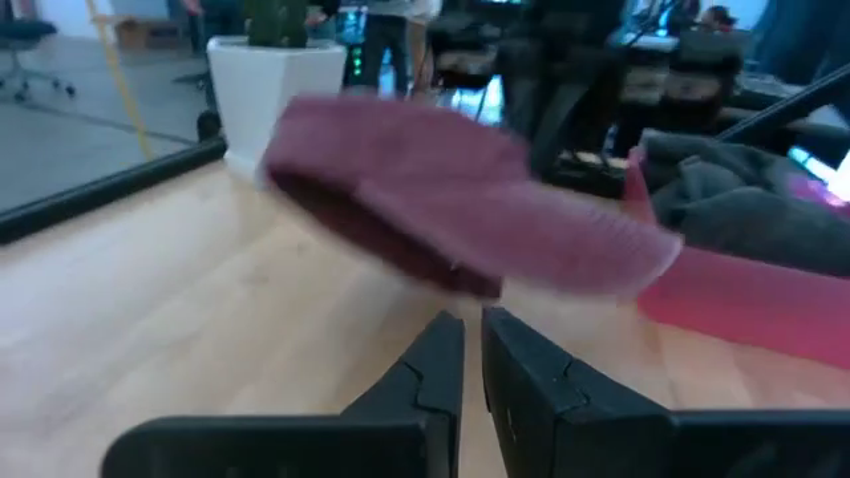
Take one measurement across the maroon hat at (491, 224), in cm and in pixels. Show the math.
Physical span: about 15.5 cm
Edges: (289, 105), (608, 293)
Span in the image = sqrt((608 - 289)^2 + (293 - 105)^2) = 370 px
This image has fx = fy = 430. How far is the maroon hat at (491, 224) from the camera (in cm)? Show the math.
Depth = focal length * physical span / span in the image = 430 * 15.5 / 370 = 18.0 cm
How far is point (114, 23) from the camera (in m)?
4.029
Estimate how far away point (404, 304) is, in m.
0.317
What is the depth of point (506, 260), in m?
0.163
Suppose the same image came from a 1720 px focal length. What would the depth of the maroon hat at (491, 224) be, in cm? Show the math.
Depth = focal length * physical span / span in the image = 1720 * 15.5 / 370 = 72.1 cm
